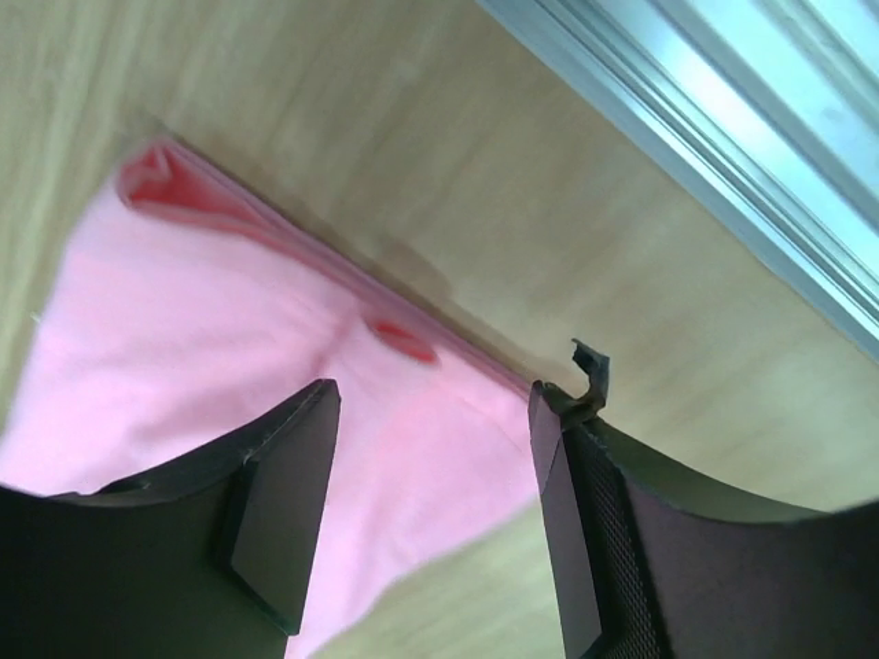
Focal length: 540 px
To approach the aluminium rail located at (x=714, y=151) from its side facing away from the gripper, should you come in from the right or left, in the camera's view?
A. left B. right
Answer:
B. right
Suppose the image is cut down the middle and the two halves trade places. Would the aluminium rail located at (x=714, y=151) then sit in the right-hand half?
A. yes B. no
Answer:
B. no
